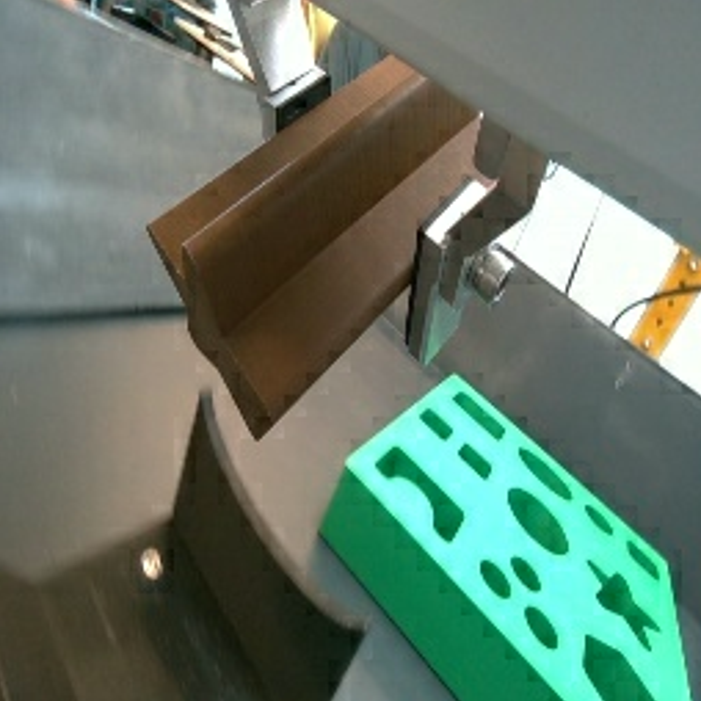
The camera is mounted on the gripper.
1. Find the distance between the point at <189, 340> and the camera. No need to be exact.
Approximately 0.38 m.
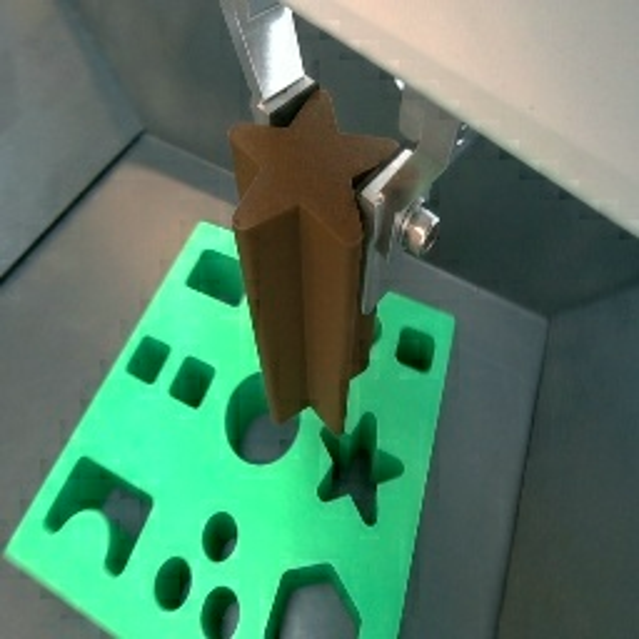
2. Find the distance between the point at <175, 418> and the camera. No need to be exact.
Approximately 0.27 m.
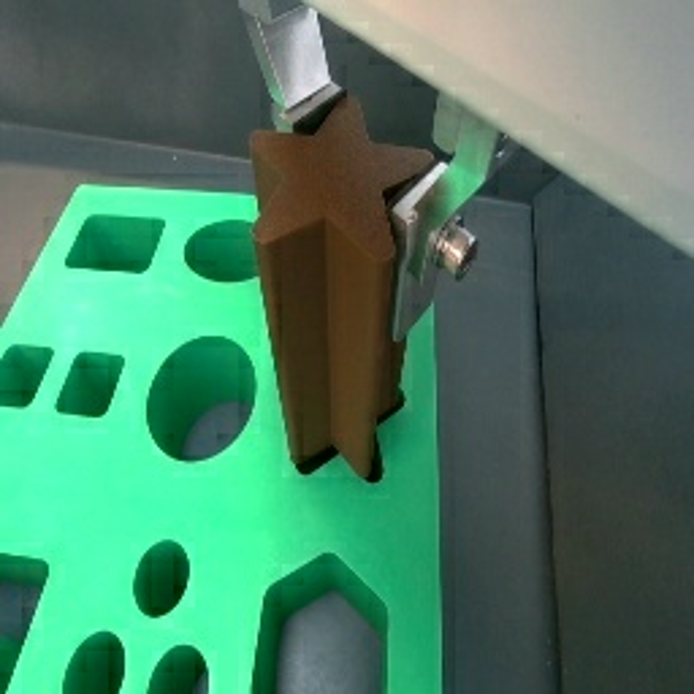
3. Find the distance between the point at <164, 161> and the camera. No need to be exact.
Approximately 0.36 m.
